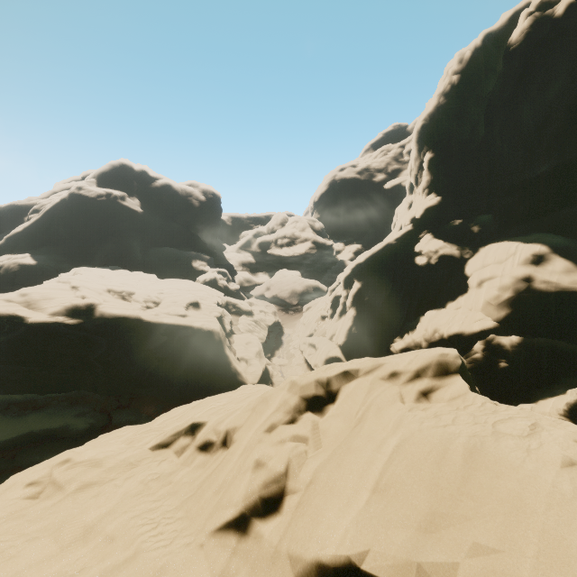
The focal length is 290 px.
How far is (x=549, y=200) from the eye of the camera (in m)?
31.0

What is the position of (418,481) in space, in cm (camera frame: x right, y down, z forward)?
(269, 399, 595)

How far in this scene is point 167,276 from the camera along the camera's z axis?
2434 inches

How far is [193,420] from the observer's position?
414 inches

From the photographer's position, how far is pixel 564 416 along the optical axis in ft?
62.5

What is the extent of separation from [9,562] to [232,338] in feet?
113

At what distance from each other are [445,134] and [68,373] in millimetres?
51350

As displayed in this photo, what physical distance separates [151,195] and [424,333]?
74.4 metres

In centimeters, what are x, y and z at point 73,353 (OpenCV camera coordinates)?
(-2267, 689, 3042)

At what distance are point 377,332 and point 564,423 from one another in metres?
26.5

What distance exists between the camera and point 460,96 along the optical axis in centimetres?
3322

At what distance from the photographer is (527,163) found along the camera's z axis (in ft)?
107

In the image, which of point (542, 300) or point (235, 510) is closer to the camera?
point (235, 510)

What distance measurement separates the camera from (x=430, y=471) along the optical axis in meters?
6.02

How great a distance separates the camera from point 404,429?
747 centimetres

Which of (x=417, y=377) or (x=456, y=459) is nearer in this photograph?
(x=456, y=459)

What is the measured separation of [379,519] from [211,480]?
522cm

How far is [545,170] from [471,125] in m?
9.81

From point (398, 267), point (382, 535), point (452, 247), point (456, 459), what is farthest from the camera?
point (398, 267)

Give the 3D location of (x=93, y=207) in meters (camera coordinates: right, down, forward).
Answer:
(-41.08, -16.98, 60.72)

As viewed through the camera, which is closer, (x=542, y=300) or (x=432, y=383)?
(x=432, y=383)

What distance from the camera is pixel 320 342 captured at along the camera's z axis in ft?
135

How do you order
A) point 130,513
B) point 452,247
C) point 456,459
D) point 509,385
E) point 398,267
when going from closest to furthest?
point 456,459
point 130,513
point 509,385
point 452,247
point 398,267
